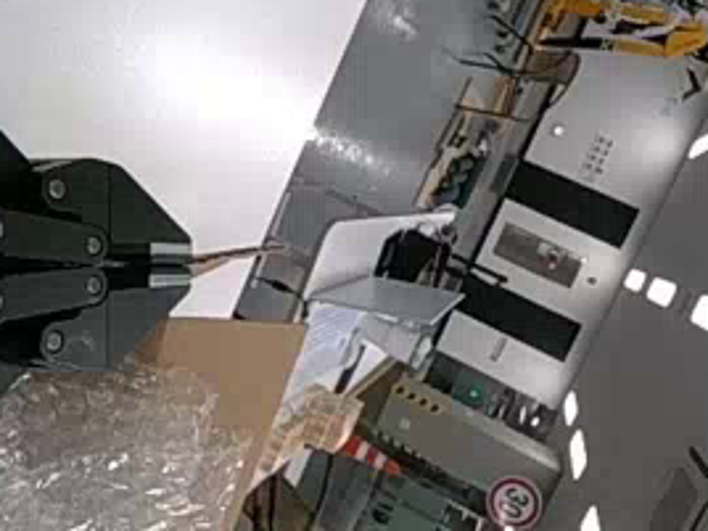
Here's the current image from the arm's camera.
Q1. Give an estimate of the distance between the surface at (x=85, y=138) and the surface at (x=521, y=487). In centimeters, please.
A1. about 499.5 cm

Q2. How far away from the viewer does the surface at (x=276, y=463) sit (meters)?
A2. about 1.218 m

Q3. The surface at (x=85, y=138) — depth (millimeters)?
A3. about 325 mm

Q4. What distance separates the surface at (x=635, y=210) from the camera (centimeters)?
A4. about 877.7 cm

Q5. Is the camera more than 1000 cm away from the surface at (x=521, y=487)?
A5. no

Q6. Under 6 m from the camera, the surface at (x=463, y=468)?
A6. no

